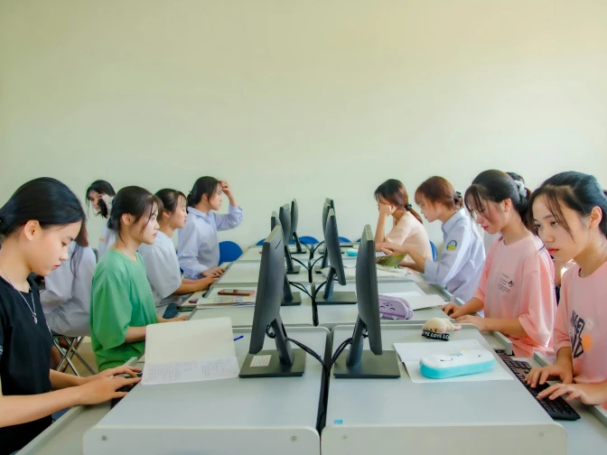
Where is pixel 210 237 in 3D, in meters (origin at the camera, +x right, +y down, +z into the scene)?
(-0.74, 0.08, 3.80)

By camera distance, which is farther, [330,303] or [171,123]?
[171,123]

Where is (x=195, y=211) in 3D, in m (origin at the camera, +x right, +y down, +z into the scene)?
(-0.84, -0.12, 3.71)

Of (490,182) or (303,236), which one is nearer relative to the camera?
(490,182)

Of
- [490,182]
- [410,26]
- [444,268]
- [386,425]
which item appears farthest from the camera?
[410,26]

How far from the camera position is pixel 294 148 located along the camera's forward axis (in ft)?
15.0

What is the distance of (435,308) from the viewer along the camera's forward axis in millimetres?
2024

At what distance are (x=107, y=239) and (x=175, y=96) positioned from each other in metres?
2.23

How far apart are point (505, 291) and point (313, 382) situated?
3.47ft

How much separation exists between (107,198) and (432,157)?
9.52 feet

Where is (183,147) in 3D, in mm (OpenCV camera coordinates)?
(-1159, -774, 4601)

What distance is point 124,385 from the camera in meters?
1.32

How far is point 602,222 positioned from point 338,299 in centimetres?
110

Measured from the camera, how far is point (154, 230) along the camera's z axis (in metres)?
2.08

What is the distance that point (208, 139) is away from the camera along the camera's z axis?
4.58 meters

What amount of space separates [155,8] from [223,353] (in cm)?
408

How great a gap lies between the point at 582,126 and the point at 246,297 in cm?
384

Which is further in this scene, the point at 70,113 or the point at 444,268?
the point at 70,113

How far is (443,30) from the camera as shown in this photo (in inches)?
173

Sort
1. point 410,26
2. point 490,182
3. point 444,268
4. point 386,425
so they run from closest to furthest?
1. point 386,425
2. point 490,182
3. point 444,268
4. point 410,26

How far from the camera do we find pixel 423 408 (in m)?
1.08

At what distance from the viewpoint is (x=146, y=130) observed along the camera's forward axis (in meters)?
4.58

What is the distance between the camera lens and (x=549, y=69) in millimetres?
4392
